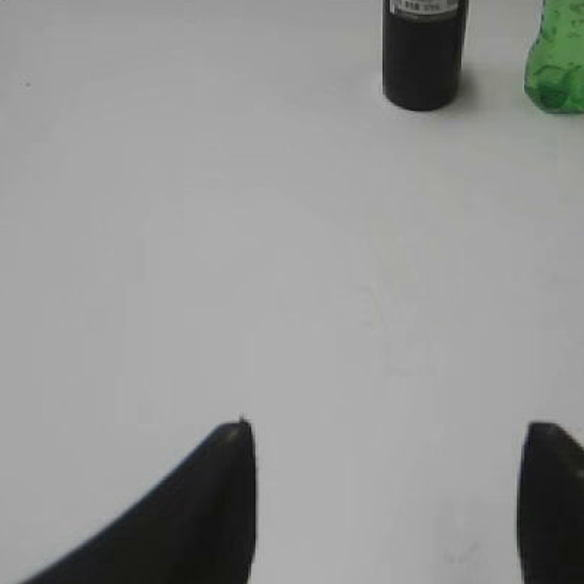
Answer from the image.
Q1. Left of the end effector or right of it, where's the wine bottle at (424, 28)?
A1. right

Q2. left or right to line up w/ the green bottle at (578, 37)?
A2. right

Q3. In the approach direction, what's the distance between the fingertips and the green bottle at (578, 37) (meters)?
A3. 0.42 m

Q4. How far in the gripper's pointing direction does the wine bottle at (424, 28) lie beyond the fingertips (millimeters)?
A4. 414 mm

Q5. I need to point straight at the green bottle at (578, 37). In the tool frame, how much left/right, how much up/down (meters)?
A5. right 0.14 m, up 0.05 m

